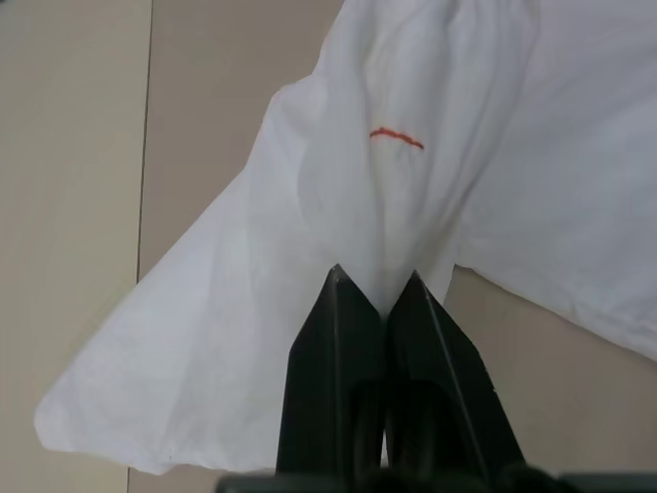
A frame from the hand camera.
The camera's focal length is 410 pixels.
Looking at the cloth at (390, 205) and point (216, 358), what sits nearer the lens is the cloth at (390, 205).
Looking at point (522, 293) and point (140, 222), what sits nearer the lens is point (522, 293).
Looking at point (378, 216) and point (112, 451), what sits nearer the lens is point (378, 216).
Looking at point (140, 434) and point (442, 334), what sits nearer the lens is point (442, 334).
A straight line from point (378, 216) to point (442, 334) would be 23 mm long.
